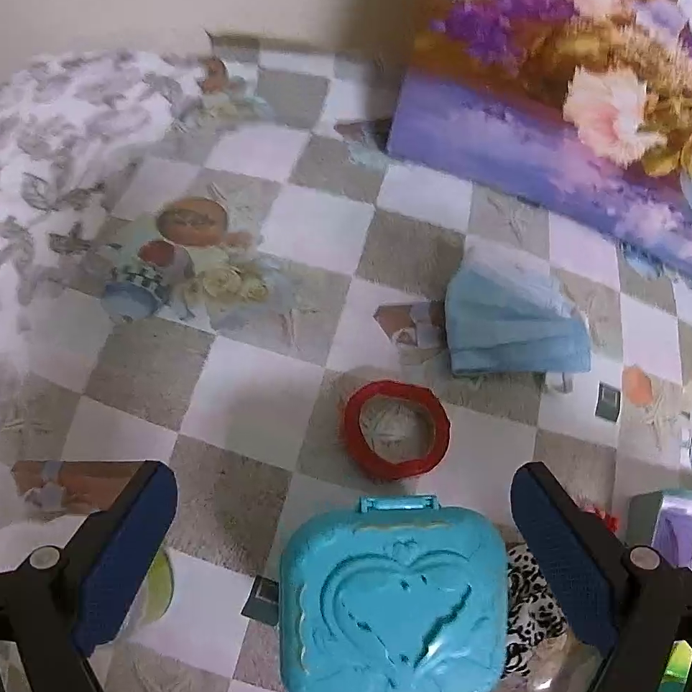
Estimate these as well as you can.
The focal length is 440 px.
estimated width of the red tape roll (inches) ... 2.3
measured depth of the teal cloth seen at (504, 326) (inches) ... 9.5
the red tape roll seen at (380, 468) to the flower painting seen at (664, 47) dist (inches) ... 13.2
